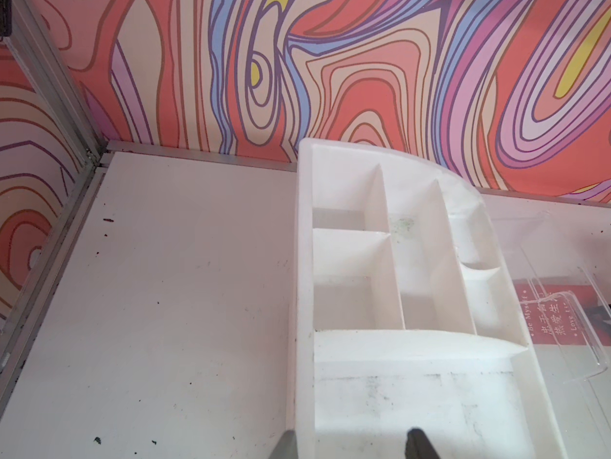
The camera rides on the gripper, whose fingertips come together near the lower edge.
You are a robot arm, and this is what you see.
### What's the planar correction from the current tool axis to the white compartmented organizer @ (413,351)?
0.041 metres right; 0.058 metres down.

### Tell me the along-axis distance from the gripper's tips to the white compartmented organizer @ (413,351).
0.107 metres.

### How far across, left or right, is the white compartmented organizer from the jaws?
0.041 metres right.

